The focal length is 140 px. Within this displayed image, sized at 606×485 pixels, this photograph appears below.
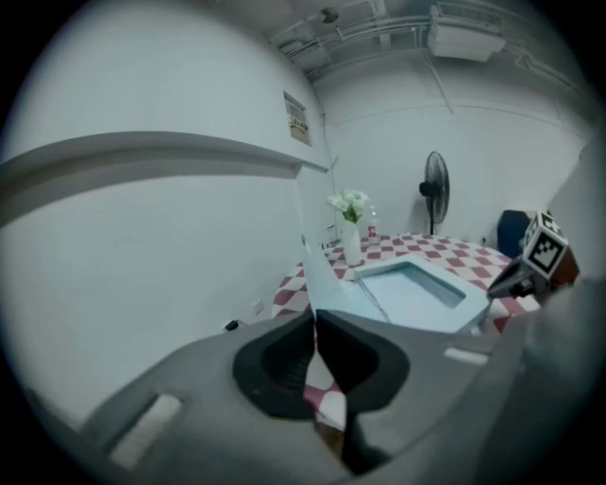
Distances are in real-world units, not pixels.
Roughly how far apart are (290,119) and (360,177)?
1077mm

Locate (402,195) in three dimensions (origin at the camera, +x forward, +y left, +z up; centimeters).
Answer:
(153.1, -115.4, 55.6)

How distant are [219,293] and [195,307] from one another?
15.3cm

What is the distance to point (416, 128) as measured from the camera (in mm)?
1203

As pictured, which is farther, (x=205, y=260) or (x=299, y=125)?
(x=299, y=125)

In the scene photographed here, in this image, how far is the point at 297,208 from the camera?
1418mm

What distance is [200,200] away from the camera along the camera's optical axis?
2.090 ft

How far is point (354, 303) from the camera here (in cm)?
35.7

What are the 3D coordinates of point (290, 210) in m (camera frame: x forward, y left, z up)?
(1.309, 0.174, 0.281)

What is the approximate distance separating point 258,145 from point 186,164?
1.477ft

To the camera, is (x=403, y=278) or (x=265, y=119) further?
(x=265, y=119)

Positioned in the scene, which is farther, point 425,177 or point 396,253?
point 425,177

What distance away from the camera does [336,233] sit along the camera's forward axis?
6.399 feet

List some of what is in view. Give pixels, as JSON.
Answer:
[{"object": "thin cover", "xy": [326, 278]}]

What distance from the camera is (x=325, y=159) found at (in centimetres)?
168.9

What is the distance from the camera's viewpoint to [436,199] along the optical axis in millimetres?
1243

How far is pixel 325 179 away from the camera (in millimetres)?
1761

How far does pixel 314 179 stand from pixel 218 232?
46.79 inches
